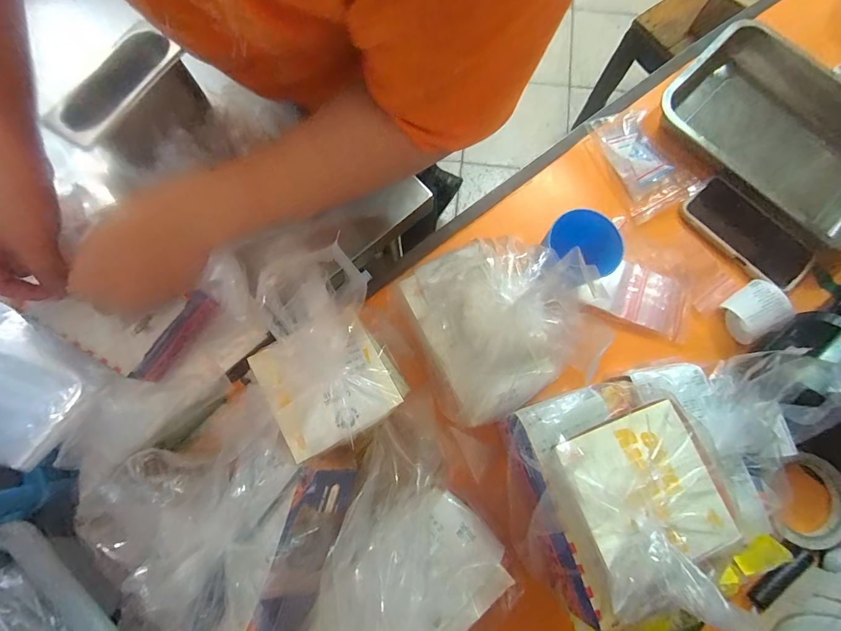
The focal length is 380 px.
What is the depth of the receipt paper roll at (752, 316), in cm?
46.9
